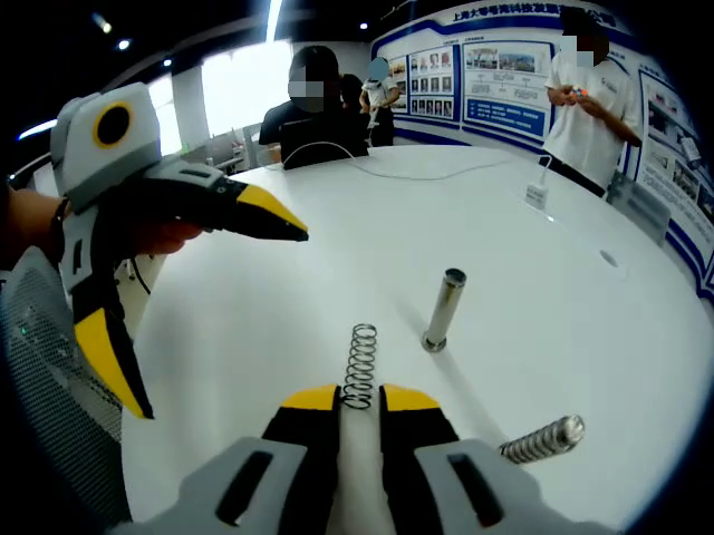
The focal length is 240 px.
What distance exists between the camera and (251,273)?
0.21 metres

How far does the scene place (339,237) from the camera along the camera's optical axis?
24.9cm

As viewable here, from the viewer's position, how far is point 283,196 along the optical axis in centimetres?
36.8

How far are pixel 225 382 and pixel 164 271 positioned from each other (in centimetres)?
20.7

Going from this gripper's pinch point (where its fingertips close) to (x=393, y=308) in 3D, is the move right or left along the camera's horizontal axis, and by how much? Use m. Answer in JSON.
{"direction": "right", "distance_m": 0.020}

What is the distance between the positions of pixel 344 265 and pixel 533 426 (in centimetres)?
19.7

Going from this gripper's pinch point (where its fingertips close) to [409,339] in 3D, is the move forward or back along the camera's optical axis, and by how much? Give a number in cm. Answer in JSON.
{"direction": "forward", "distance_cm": 2.4}

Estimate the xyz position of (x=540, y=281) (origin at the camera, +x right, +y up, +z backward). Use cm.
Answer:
(17.6, -0.6, -18.2)

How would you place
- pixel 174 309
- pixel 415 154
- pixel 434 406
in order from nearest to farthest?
pixel 434 406 < pixel 174 309 < pixel 415 154

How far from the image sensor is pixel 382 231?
25.6 cm

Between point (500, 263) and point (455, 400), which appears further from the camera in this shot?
point (500, 263)

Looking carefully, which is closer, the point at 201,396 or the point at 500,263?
the point at 201,396

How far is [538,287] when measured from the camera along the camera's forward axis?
0.580 ft

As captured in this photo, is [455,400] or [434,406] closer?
[434,406]

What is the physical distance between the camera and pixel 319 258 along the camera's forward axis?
0.732 feet

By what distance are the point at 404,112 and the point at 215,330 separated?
13.682ft

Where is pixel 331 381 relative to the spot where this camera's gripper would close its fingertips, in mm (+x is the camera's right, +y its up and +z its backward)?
(-21, -1, -3)

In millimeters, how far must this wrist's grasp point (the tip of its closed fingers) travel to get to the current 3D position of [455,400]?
53

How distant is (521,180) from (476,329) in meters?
0.52

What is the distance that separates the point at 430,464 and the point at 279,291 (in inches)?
6.81

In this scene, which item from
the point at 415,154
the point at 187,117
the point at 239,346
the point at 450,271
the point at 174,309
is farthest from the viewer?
the point at 187,117

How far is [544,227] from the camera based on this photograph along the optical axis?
0.867 feet

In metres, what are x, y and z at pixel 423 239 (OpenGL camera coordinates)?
(0.066, 0.039, -0.241)

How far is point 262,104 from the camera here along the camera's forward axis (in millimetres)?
3138

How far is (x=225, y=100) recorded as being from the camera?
279.1cm

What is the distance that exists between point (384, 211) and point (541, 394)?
0.27 metres

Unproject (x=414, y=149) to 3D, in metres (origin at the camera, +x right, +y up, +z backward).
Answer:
(0.166, 0.390, -0.643)
